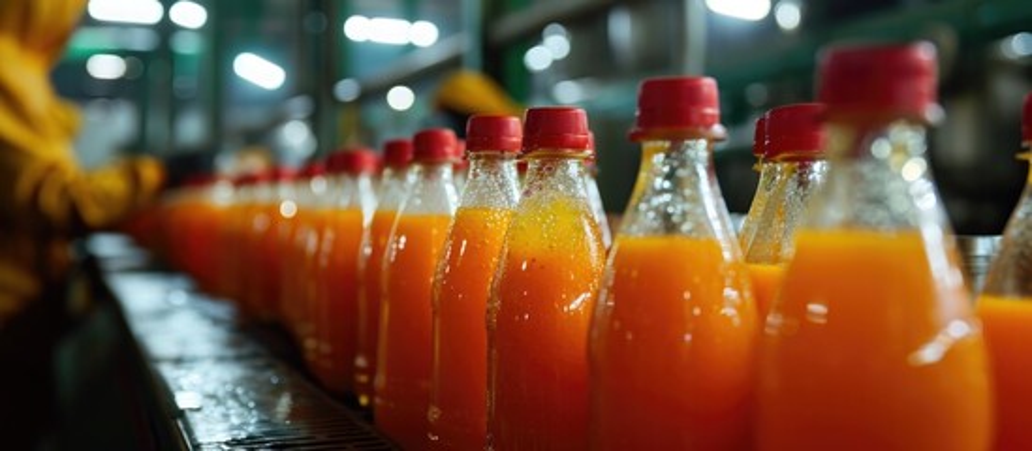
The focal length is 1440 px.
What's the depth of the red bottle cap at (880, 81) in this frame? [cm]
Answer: Approx. 51.4 cm.
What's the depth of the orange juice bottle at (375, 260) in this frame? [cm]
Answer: Approx. 88.9 cm.
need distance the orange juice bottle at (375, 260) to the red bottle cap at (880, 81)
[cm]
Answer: Approx. 43.9 cm.
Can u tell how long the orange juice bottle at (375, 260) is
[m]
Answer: Approx. 0.166 m.
